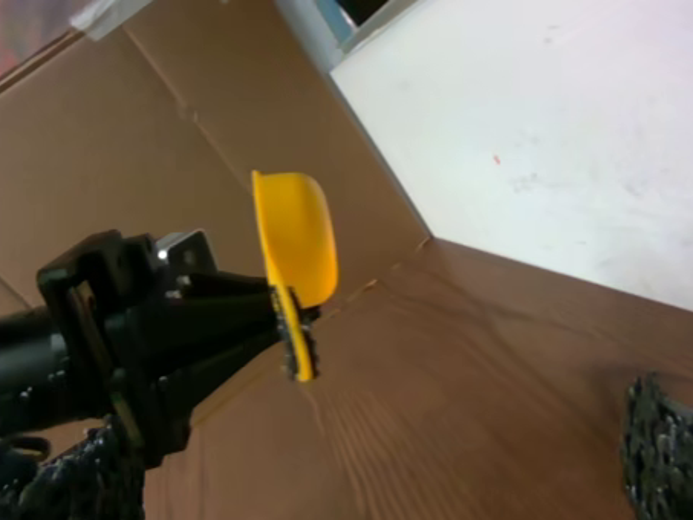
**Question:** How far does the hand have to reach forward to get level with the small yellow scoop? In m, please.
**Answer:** 0.129

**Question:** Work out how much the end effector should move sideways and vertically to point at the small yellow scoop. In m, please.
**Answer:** 0.030 left; 0.014 up

